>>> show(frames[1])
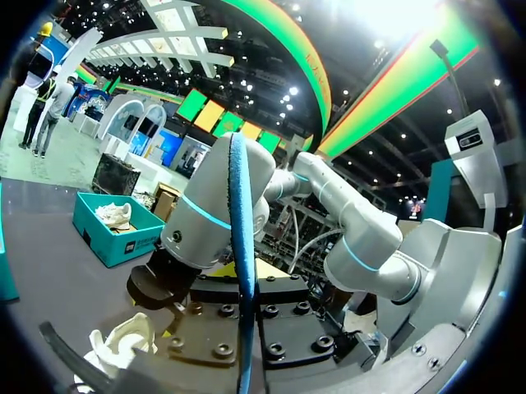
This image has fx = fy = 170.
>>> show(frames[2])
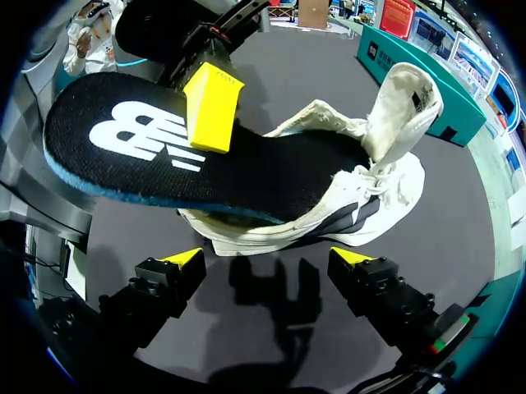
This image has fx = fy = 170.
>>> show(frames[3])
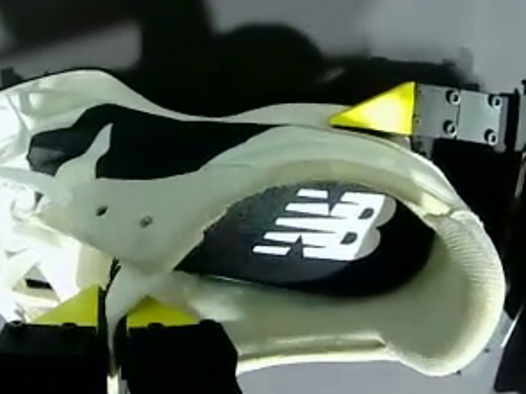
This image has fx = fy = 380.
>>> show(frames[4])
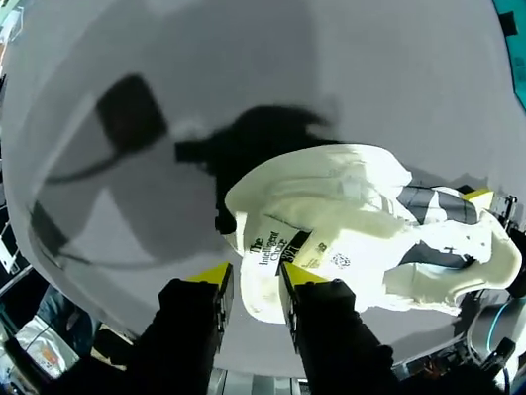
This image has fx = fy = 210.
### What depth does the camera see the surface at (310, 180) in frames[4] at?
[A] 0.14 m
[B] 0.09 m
A

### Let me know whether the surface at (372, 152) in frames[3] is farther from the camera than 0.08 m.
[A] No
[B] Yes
B

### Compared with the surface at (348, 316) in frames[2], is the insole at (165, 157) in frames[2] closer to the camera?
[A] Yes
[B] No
A

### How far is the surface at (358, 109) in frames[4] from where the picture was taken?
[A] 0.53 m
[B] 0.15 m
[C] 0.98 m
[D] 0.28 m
B

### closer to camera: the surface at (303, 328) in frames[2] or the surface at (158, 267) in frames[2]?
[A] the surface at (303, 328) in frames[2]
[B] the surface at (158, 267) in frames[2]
B

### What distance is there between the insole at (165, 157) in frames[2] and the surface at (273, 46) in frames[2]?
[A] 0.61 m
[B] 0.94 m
A

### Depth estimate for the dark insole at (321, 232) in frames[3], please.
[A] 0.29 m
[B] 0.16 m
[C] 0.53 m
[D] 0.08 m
B

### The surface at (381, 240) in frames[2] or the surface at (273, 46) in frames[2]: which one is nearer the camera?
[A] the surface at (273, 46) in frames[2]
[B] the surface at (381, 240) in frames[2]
B

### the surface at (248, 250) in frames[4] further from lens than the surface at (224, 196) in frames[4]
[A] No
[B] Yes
A

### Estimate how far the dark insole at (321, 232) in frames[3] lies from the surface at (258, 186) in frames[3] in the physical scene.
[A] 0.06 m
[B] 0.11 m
A

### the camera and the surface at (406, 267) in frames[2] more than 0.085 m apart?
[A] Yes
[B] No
A

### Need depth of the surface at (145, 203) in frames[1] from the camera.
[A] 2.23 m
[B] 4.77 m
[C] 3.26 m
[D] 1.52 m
C

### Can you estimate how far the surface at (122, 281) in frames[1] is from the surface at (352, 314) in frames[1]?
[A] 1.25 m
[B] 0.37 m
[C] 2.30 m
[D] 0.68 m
C

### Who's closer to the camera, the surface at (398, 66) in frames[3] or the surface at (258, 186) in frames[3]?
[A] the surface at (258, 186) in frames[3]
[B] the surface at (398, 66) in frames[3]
A

